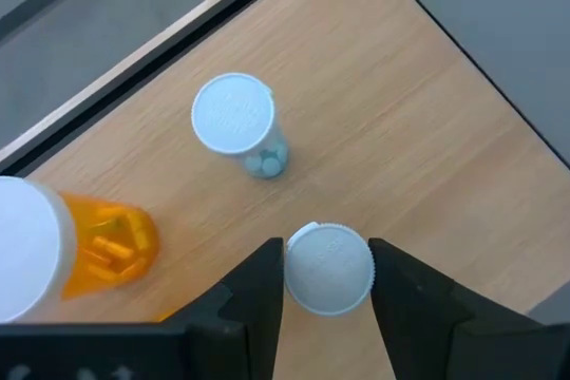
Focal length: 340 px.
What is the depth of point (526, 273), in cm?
14.9
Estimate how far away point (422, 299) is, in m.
0.068
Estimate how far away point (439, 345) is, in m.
0.062
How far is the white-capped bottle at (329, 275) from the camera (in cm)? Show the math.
Real span ~ 2.6 cm
Edge pixels: (329, 223), (329, 316)
Apparent span = 316 - 223 = 93 px
Distance = focal length * real span / apparent span = 340 * 2.6 / 93 = 9.5 cm
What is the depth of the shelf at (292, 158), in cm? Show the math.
Real span ~ 24.6 cm
Edge pixels: (41, 164), (550, 152)
Apparent span = sqrt((550 - 41)**2 + (164 - 152)**2) = 509 px
Distance = focal length * real span / apparent span = 340 * 24.6 / 509 = 16.4 cm
